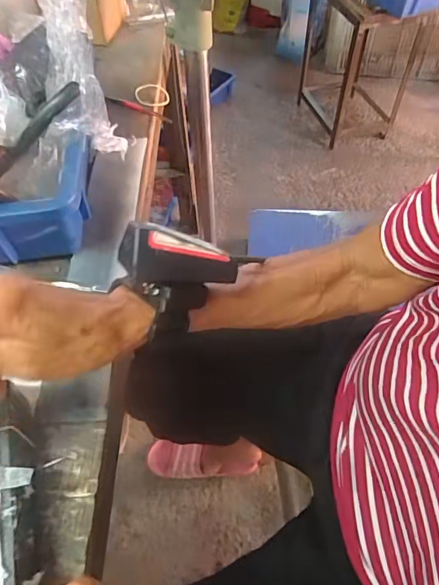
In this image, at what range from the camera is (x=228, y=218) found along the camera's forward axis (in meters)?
1.342

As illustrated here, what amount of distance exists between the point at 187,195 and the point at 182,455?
2.166 feet

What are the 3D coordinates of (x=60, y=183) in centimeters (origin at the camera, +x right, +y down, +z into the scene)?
(-13.4, -9.6, 38.8)

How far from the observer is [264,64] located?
5.573ft

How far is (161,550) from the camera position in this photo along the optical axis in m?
0.849

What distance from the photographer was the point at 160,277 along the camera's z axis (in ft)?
0.857

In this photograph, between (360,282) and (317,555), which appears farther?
(317,555)

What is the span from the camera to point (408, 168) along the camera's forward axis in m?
1.397

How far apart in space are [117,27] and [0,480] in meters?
0.668

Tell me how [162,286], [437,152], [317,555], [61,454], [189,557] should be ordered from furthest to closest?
[437,152]
[189,557]
[317,555]
[61,454]
[162,286]

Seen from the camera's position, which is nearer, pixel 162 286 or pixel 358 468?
pixel 162 286

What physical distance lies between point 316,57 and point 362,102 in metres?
0.321

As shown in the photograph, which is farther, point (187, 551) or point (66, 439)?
point (187, 551)

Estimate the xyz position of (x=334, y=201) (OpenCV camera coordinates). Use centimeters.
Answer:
(37.2, -29.7, 136.5)

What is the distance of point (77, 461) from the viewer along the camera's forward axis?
33.1cm

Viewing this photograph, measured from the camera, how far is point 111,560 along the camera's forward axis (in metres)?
0.834

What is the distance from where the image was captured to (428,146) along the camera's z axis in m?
1.471

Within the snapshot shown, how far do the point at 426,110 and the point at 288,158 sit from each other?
61.2cm

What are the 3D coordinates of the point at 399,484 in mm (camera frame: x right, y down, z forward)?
(123, 128, 295)

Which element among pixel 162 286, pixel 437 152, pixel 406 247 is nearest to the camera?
pixel 162 286

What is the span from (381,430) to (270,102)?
1.616 m

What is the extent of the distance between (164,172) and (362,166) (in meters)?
0.704

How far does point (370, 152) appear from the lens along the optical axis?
1.474 meters
